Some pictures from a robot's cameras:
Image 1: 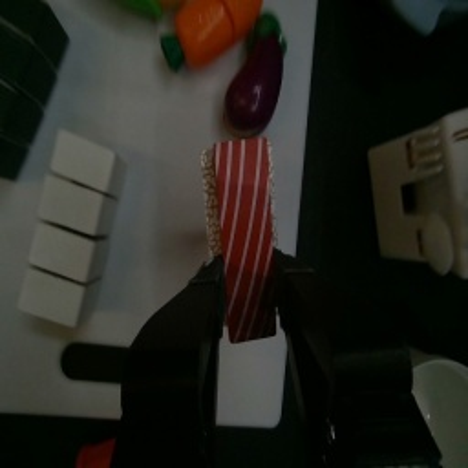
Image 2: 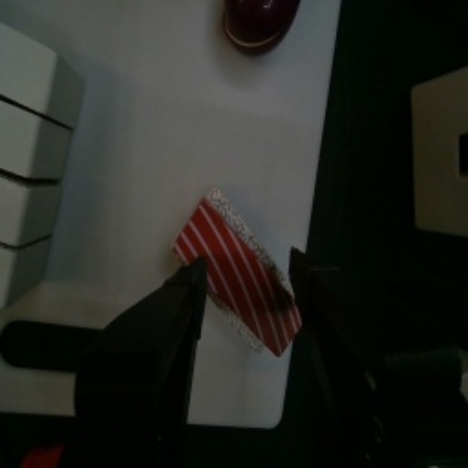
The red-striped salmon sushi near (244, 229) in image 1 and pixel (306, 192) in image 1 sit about fifteen centimetres from each other.
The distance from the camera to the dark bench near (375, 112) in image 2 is twenty centimetres.
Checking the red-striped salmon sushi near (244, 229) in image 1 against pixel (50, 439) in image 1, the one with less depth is the red-striped salmon sushi near (244, 229) in image 1.
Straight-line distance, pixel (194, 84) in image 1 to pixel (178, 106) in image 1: two centimetres.
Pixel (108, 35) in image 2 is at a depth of sixteen centimetres.
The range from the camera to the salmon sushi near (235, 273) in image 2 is fifteen centimetres.
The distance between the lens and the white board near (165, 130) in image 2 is seventeen centimetres.
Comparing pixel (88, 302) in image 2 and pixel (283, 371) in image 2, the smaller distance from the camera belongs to pixel (88, 302) in image 2.
